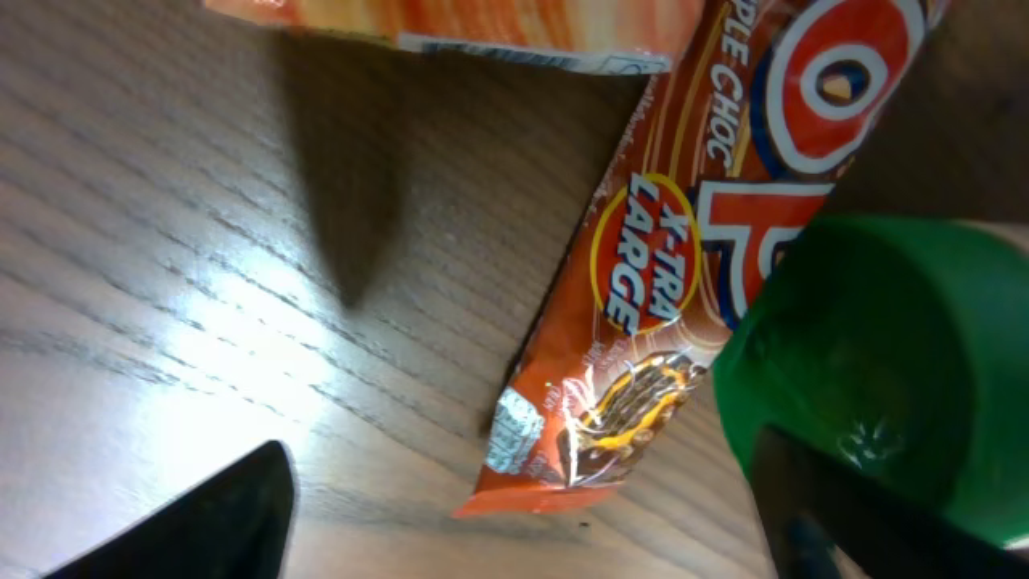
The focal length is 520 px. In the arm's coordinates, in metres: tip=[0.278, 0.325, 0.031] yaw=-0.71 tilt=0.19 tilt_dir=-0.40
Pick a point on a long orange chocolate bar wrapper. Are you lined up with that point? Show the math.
Long orange chocolate bar wrapper: at (676, 242)
Going straight down, the gripper lands at: (480, 366)
Gap right in the picture: about 0.038 m
Gap up in the picture: about 0.038 m
Picture right, in the arm's axes = (cos(yaw), sin(yaw)) = (cos(-0.71), sin(-0.71)) = (0.758, -0.652)
Picture up, in the arm's axes = (-sin(yaw), cos(yaw)) = (0.652, 0.758)
Move = gap right * picture right + gap up * picture up = 0.038 * (0.758, -0.652) + 0.038 * (0.652, 0.758) = (0.054, 0.004) m
Goal = tip + move = (0.278, 0.325) + (0.054, 0.004) = (0.332, 0.329) m
Distance to move = sqrt(0.054^2 + 0.004^2) = 0.054 m
Lined up (within 0.02 m)? 0.054 >= 0.02, so no
